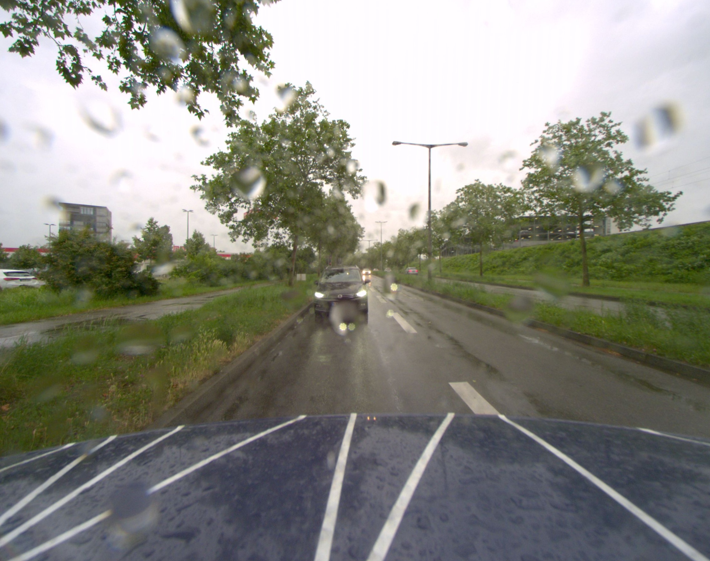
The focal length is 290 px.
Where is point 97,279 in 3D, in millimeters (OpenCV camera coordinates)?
(-11382, -71, 12687)

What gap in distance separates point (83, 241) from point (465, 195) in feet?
104

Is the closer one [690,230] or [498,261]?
[690,230]

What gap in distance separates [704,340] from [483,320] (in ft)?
15.8

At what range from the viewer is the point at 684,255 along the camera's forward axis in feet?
81.6

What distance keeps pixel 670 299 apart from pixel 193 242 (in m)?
40.1

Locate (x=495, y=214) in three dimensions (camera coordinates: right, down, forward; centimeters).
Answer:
(1711, -800, 3481)

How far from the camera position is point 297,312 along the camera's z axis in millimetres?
10079

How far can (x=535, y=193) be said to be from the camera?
2108 cm

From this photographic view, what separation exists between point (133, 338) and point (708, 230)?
41.6 meters

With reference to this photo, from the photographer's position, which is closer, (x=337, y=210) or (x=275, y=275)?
(x=337, y=210)

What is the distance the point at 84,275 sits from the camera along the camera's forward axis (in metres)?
12.8

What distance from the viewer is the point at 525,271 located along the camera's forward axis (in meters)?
42.8

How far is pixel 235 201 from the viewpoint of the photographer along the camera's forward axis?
16.3 metres

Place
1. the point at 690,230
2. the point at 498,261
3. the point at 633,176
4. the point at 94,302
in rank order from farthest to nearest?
the point at 498,261
the point at 690,230
the point at 633,176
the point at 94,302

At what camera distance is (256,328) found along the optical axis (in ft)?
23.8

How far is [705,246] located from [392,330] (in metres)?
32.8

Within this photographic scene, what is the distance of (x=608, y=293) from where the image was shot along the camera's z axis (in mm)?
15200

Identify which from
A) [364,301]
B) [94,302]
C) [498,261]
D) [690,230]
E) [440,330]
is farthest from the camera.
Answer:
[498,261]

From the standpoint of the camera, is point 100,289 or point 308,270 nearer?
point 100,289

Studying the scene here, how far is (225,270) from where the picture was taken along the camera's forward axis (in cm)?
2581

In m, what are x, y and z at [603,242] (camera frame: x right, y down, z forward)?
(30.00, -4.55, 34.84)

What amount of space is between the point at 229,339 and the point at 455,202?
35589 millimetres
